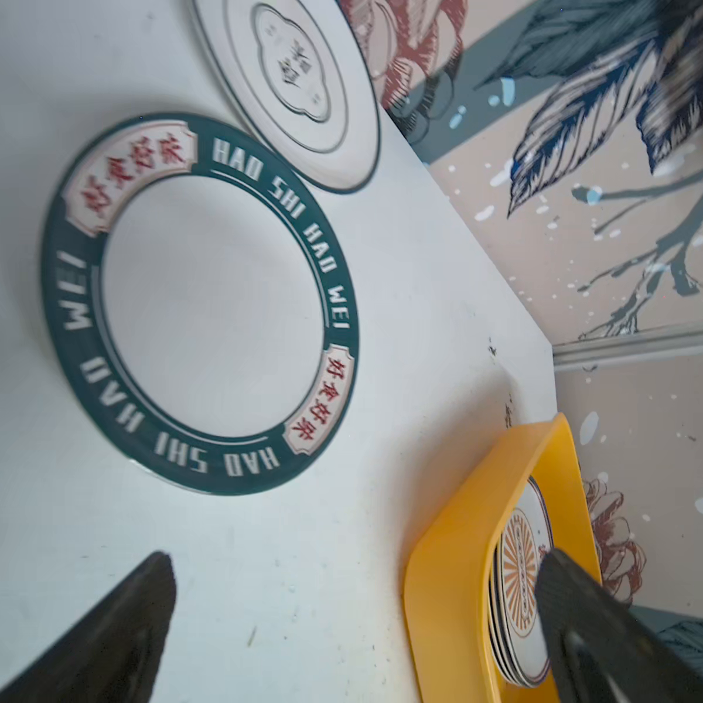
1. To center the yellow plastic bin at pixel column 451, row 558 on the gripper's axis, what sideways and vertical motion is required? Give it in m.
right by 0.068, down by 0.159
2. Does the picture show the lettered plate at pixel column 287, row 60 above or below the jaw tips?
above
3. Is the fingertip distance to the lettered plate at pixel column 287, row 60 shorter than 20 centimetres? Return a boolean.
false
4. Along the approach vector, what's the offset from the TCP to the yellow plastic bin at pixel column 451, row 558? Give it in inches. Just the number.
4.7
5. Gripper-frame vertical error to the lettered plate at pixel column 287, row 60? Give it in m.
up by 0.130
